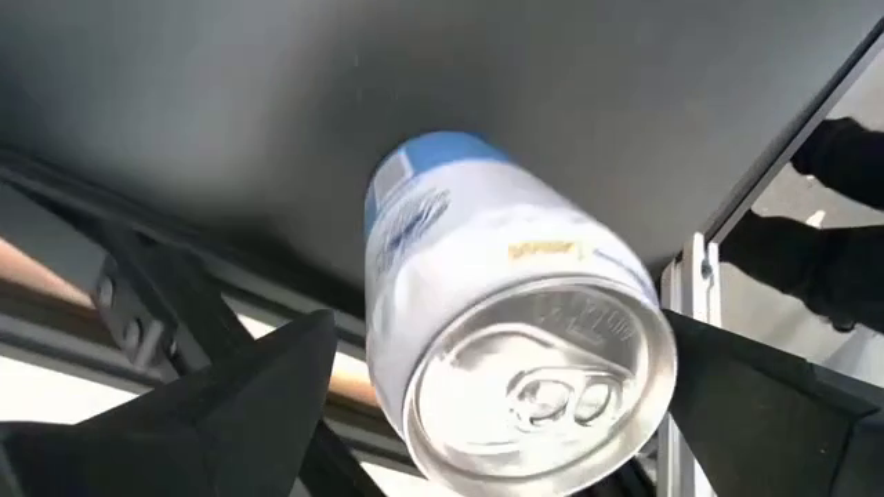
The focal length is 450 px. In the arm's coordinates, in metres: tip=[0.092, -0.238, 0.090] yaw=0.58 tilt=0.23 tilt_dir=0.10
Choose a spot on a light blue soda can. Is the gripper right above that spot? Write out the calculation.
Light blue soda can: pixel (504, 351)
Spot straight below the gripper: (487, 331)
Offset right in the image ≈ -0.003 m
Offset up in the image ≈ 0.013 m (measured parallel to the ground, though from here the point appears below the landing spot)
Image right, in the arm's axes = (cos(yaw), sin(yaw)) = (cos(0.58), sin(0.58)) = (0.836, 0.548)
Image up, in the arm's axes = (-sin(yaw), cos(yaw)) = (-0.548, 0.836)
Move = offset right * image right + offset up * image up = -0.003 * (0.836, 0.548) + 0.013 * (-0.548, 0.836) = (-0.010, 0.009) m
Target = tip + move = (0.092, -0.238) + (-0.010, 0.009) = (0.082, -0.229) m
Distance to move = sqrt((-0.010)^2 + 0.009^2) = 0.013 m
Lined up (within 0.02 m)? 0.013 < 0.02, so yes
